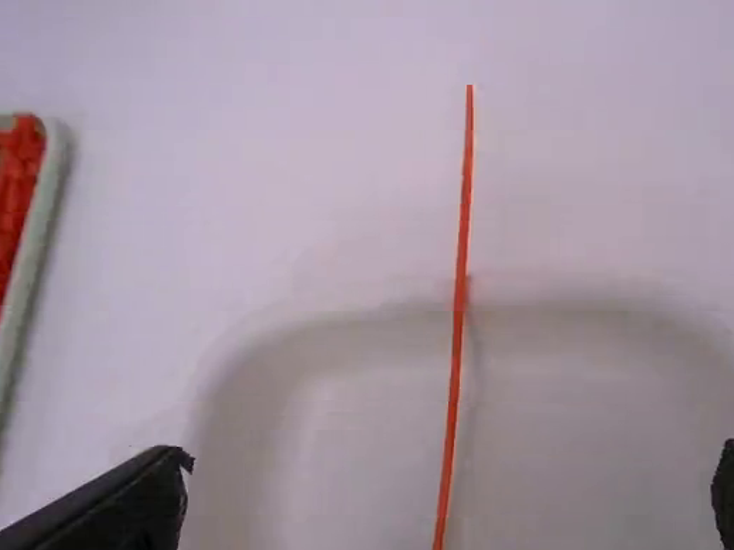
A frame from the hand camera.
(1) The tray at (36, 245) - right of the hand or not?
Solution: nope
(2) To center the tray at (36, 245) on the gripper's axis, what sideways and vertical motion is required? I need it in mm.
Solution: left 207 mm, then down 34 mm
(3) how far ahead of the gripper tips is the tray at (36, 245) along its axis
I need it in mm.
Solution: approx. 180 mm
